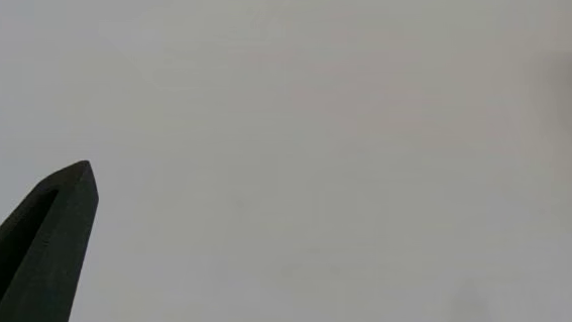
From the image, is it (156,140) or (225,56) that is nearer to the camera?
(156,140)

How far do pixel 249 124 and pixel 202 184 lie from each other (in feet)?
0.190

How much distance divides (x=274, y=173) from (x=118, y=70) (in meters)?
0.141

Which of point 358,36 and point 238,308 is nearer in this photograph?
point 238,308

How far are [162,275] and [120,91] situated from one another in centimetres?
15.1

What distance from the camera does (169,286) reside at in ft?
1.047

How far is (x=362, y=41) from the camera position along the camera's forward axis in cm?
47.6

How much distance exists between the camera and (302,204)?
36.1 centimetres

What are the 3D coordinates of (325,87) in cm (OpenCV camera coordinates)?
(2.6, -4.8, 43.7)

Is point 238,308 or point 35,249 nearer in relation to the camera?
point 35,249

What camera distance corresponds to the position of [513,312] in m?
0.312

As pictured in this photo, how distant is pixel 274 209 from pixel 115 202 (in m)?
0.087

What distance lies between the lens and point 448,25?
0.495 metres

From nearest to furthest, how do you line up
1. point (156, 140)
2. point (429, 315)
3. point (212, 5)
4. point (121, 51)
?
point (429, 315) < point (156, 140) < point (121, 51) < point (212, 5)

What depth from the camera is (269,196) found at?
1.194ft

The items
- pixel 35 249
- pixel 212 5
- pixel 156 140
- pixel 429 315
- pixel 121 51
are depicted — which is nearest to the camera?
pixel 35 249

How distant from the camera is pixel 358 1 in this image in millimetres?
514

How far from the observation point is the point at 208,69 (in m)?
0.446

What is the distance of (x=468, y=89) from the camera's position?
1.444 ft

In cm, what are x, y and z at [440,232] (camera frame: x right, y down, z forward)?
(8.3, 3.9, 34.8)

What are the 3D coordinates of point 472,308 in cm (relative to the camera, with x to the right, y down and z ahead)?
(9.2, 7.3, 31.3)

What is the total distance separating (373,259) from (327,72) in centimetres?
16.1
